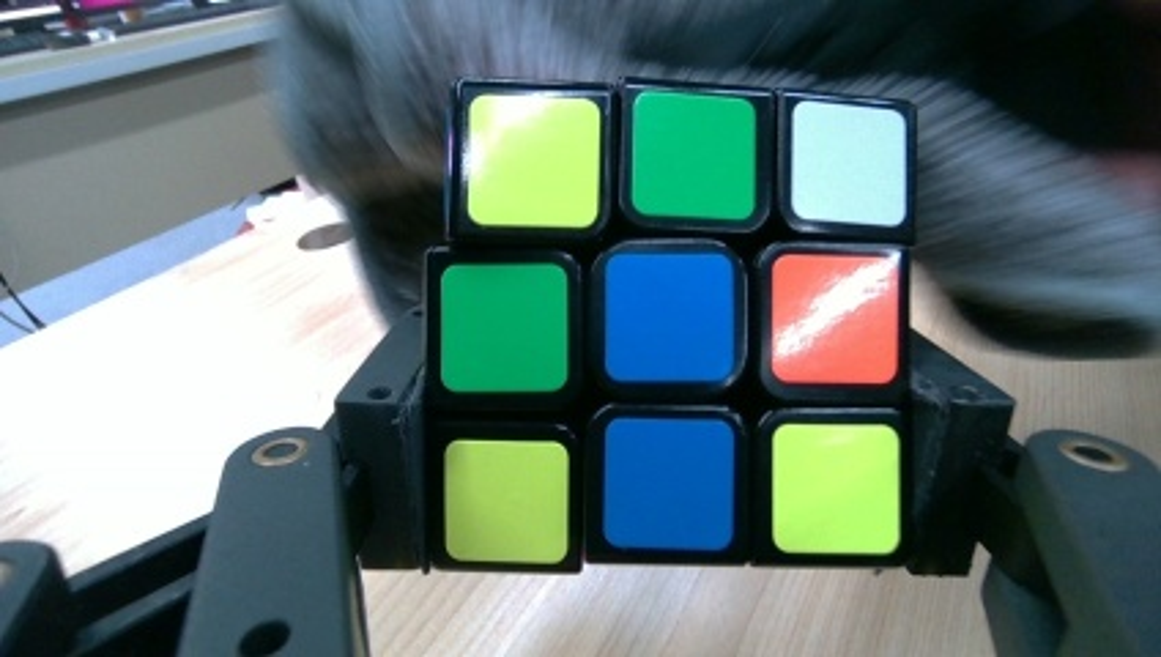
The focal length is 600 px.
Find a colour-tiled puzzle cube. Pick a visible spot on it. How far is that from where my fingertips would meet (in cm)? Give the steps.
Where the fingertips would meet: pixel (634, 362), depth ≈ 11.2 cm
Colour-tiled puzzle cube: pixel (666, 420), depth ≈ 7.8 cm
Ahead = object depth - fingertip depth = 7.8 - 11.2 = -3.4 cm
Right of the fingertips ≈ 0.1 cm
Down from the fingertips ≈ 0.6 cm
Distance = √(ahead² + right² + down²) = √((-3.4)² + 0.1² + 0.6²) = 3.5 cm
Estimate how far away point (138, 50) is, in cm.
128.1
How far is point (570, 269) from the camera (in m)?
0.08
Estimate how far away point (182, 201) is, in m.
1.44
